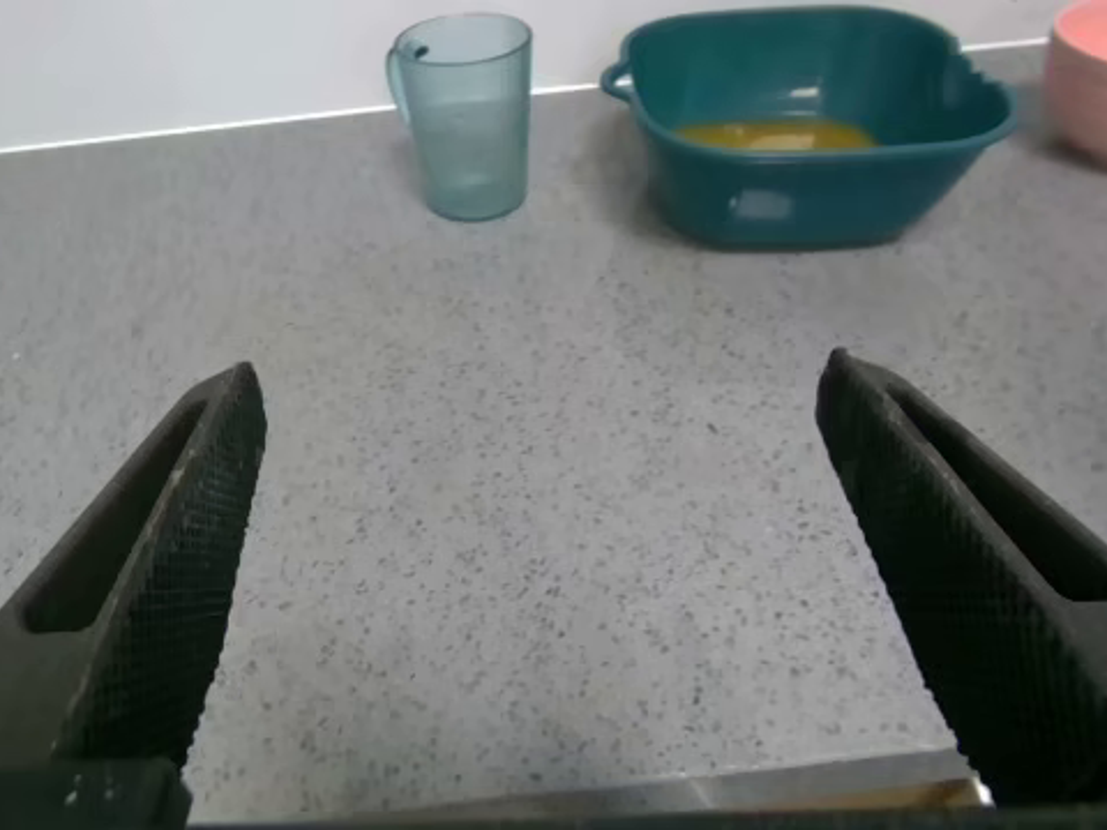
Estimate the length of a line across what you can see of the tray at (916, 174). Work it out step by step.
Physical span ≈ 19.0 cm
Edges: (647, 137), (1013, 117)
Span in the image = √((1013 - 647)² + (137 - 117)²) = 367 px
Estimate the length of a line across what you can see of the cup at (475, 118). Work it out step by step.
Physical span ≈ 7.9 cm
Edges: (402, 118), (529, 118)
Span in the image = 529 - 402 = 127 px
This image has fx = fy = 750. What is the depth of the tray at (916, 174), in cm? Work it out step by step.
Distance = focal length × physical span / span in the image = 750 × 19.0 / 367 = 38.8 cm
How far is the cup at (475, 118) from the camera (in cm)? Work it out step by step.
Distance = focal length × physical span / span in the image = 750 × 7.9 / 127 = 46.7 cm
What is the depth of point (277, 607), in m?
0.308
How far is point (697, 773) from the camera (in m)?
0.252
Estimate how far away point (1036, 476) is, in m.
0.326
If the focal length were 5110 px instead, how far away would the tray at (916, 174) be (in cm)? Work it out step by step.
Distance = focal length × physical span / span in the image = 5110 × 19.0 / 367 = 264.6 cm
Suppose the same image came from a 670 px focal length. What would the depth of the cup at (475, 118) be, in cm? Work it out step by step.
Distance = focal length × physical span / span in the image = 670 × 7.9 / 127 = 41.7 cm
